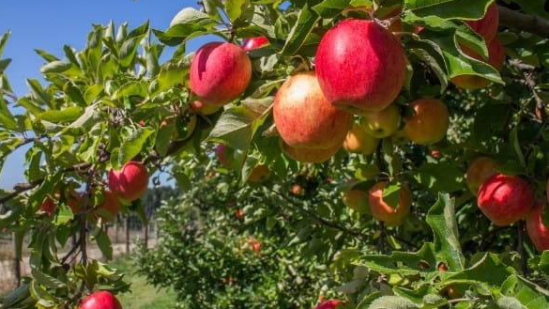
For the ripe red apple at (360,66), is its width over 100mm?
no

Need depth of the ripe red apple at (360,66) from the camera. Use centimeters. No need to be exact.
52cm

